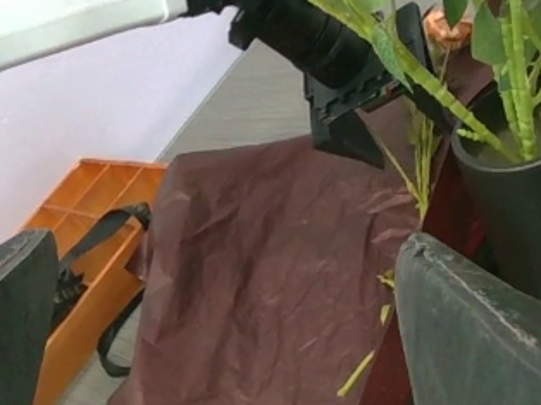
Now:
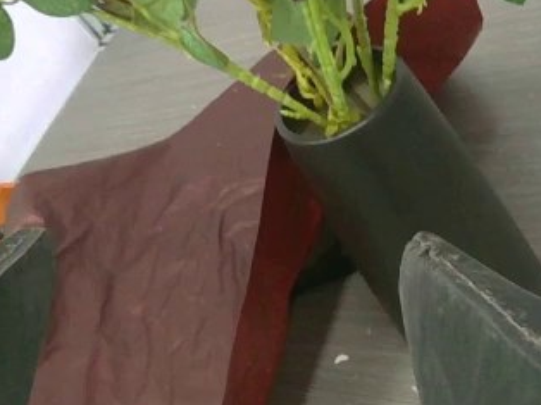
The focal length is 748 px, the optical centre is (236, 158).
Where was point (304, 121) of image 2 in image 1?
[481, 143]
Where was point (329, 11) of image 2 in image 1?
[532, 30]
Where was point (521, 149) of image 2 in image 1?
out of view
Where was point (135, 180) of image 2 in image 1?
[277, 175]
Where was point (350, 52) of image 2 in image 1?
out of view
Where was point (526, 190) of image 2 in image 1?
out of view
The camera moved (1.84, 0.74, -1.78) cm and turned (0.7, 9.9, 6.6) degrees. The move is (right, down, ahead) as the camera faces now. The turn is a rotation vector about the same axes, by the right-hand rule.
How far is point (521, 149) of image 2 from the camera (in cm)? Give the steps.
Match in image 1: out of view, so can't triangulate
Estimated depth ≈ 56.2 cm
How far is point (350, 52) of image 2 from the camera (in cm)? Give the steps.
Match in image 1: out of view, so can't triangulate
Estimated depth ≈ 34.8 cm
